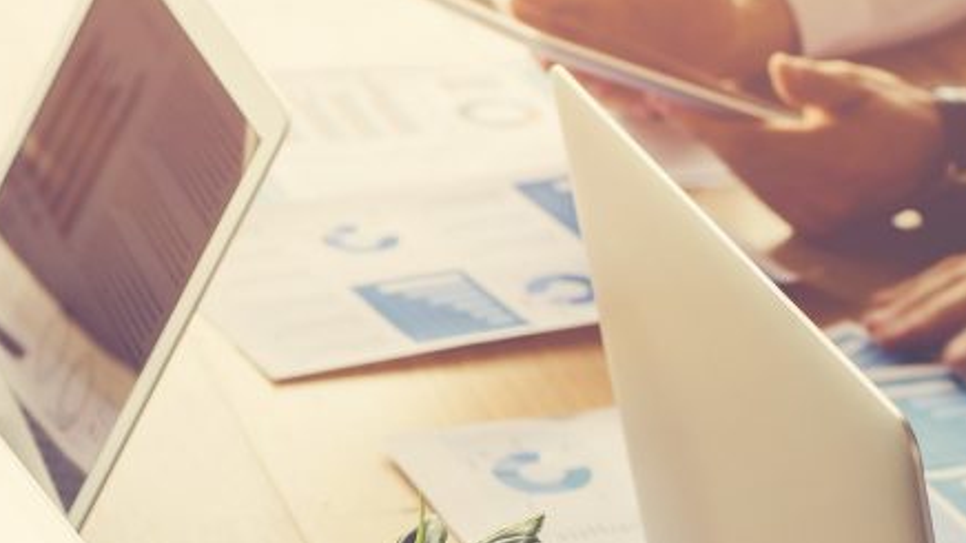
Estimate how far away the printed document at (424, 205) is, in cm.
160.4
